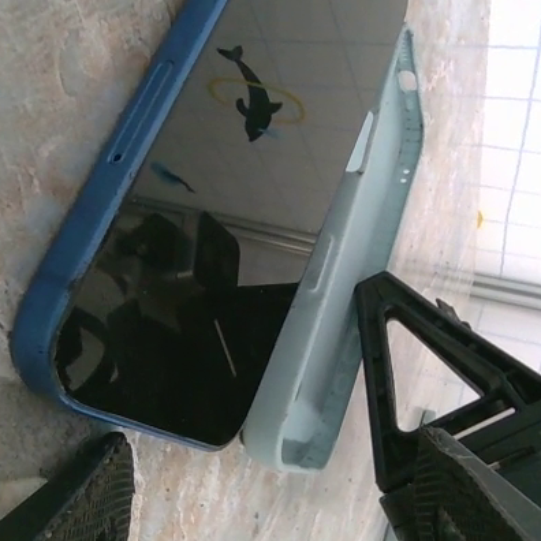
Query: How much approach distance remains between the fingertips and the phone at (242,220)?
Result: Along the tool axis, the phone at (242,220) sits beyond the tool tip by 3.2cm.
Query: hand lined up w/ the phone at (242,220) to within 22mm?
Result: no
